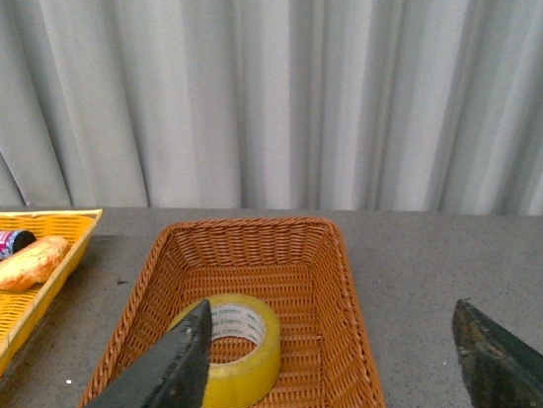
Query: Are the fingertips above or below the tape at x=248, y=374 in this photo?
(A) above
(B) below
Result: (A)
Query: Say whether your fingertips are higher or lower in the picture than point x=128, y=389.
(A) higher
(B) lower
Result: (A)
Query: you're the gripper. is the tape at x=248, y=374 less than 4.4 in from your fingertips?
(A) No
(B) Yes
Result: (A)
